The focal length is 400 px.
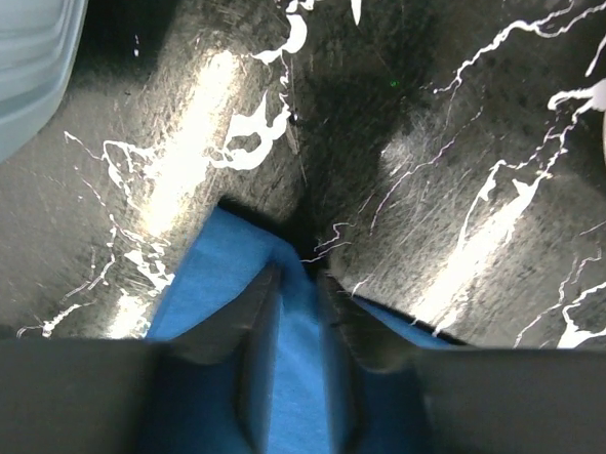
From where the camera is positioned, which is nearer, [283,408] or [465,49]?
[465,49]

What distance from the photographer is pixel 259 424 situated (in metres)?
0.093

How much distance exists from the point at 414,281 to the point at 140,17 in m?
0.125

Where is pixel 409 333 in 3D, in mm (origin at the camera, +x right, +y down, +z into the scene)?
(43, 43, 161)

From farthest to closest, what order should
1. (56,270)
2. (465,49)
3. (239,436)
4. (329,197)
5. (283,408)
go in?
(283,408) > (56,270) > (329,197) > (465,49) > (239,436)

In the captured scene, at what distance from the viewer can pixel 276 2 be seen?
0.362 ft

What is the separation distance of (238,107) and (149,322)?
3.89 inches

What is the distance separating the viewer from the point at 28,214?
14.6 cm

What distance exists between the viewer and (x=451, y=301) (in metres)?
0.154

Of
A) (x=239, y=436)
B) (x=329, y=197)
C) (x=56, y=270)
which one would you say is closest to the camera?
(x=239, y=436)

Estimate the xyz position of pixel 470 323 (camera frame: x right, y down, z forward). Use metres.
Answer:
(0.066, 0.038, 0.158)

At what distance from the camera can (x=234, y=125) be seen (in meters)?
0.127

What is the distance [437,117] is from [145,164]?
0.316 feet

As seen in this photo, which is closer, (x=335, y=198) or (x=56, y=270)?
(x=335, y=198)

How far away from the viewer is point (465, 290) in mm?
151

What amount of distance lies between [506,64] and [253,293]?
98 millimetres

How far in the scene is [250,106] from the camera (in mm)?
124

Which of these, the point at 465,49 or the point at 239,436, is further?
the point at 465,49

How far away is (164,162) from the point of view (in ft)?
0.439

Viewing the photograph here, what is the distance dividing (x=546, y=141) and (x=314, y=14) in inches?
3.19

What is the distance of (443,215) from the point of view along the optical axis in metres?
0.138

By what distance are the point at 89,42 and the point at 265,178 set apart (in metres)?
0.066

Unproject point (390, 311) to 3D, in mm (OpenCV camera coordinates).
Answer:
(34, 33, 158)
